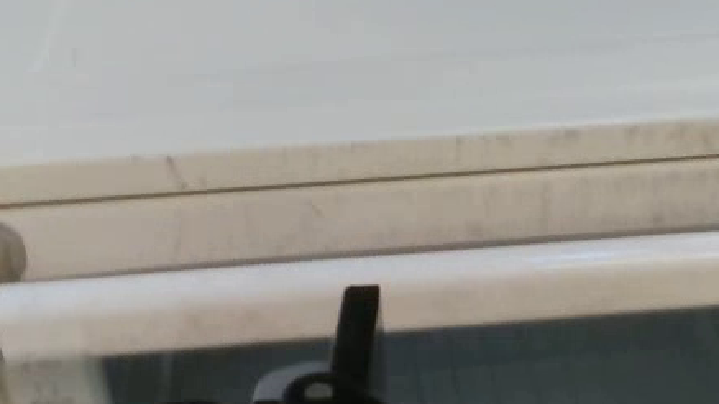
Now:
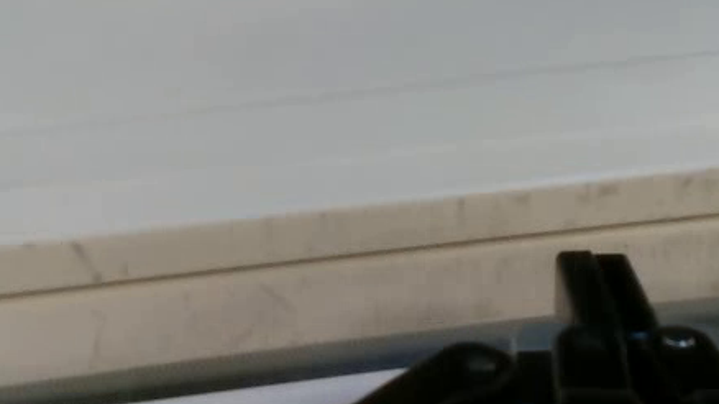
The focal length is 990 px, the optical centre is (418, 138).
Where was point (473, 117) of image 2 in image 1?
[472, 82]
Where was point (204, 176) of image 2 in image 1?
[262, 116]
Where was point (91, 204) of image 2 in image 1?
[177, 132]
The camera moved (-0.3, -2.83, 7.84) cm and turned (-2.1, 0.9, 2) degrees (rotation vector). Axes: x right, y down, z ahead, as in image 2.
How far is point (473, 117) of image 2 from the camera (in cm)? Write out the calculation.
Match in image 1: (472, 82)
Lens distortion: small
With the camera's turn undone = (472, 82) rotated by (2.1, -0.9, -2) degrees = (454, 44)
Disparity in y = 44 - 117 = -73 px
Pixels from centre = 44 - 138 = -94 px
Depth = (focal length * move down - pixels from centre * move ahead) / disparity = (990 * (-2.83) - (-94) * 7.84) / (-73) = (-2801.7 - (-736.96)) / (-73) = -2064.74 / (-73) = 28.3 cm
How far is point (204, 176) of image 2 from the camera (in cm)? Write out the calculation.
Match in image 1: (262, 116)
Lens distortion: small
With the camera's turn undone = (262, 116) rotated by (2.1, -0.9, -2) degrees = (244, 85)
Disparity in y = 85 - 176 = -91 px
Pixels from centre = 85 - 138 = -53 px
Depth = (focal length * move down - pixels from centre * move ahead) / disparity = (990 * (-2.83) - (-53) * 7.84) / (-91) = (-2801.7 - (-415.52)) / (-91) = -2386.18 / (-91) = 26.2 cm
